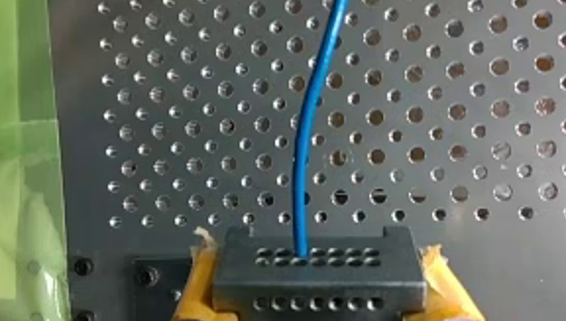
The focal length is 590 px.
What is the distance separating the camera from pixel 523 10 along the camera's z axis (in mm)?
279

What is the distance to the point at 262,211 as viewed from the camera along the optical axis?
315 mm

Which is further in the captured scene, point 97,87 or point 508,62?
point 97,87

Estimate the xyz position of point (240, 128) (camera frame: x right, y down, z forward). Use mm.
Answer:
(-23, -17, 318)

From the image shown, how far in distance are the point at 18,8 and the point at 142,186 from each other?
0.420 ft

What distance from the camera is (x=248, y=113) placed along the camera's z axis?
317 mm

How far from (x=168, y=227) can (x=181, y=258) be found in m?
0.020

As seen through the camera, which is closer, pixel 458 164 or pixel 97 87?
pixel 458 164

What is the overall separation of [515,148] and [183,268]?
0.599 feet

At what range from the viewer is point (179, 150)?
33.1cm

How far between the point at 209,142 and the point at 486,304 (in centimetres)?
16.6

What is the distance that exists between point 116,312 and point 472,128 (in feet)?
0.719

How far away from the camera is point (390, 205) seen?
0.971ft

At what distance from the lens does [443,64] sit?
0.289 m

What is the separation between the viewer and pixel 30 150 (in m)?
0.354

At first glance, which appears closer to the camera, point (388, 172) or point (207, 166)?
point (388, 172)

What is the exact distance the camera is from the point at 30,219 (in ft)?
1.155

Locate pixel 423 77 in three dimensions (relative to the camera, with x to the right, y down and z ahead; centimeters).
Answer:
(7.0, -4.1, 29.2)

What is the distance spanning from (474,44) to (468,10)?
0.016 m

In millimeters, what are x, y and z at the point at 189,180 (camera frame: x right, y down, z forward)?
(-51, 11, 326)

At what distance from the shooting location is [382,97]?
298 millimetres
